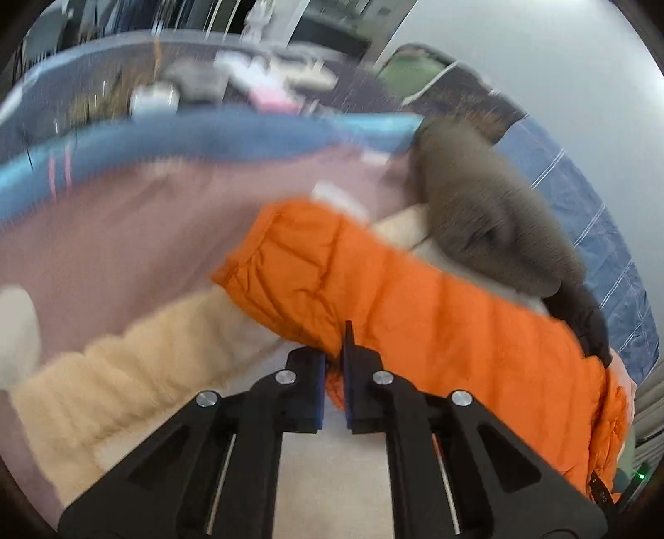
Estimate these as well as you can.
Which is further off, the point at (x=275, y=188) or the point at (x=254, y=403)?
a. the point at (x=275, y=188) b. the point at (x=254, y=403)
a.
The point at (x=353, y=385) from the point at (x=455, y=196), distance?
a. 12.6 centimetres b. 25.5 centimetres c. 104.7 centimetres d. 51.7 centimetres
b.
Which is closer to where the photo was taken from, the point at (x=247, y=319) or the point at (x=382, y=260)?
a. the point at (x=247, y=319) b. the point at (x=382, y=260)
a.
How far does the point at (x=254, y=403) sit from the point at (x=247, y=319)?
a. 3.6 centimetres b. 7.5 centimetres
b.
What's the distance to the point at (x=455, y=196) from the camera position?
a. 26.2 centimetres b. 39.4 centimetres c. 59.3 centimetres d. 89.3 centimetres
a.
